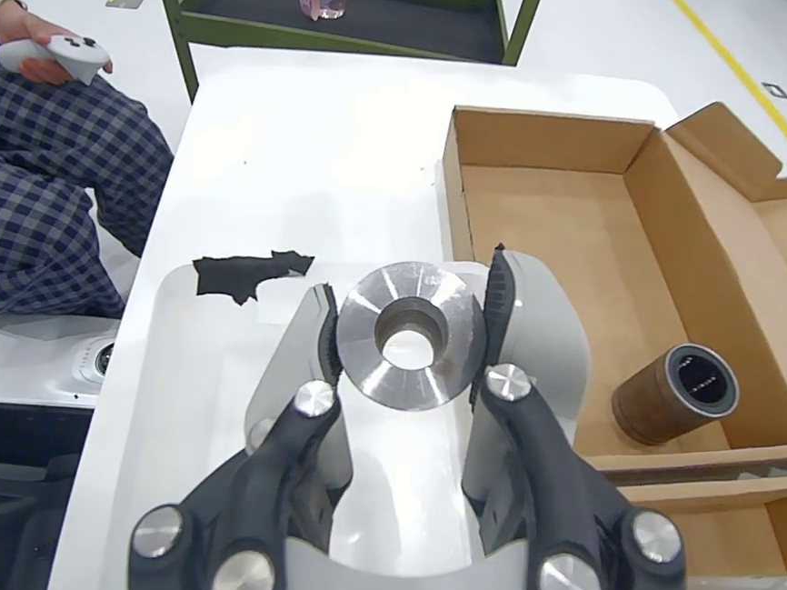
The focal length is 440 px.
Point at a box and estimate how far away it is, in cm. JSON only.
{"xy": [672, 235], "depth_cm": 39.6}
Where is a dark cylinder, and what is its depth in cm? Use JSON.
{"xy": [709, 393], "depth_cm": 28.0}
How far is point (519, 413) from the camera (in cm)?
8.3
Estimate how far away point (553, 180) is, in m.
0.45
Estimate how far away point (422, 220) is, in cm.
41.0
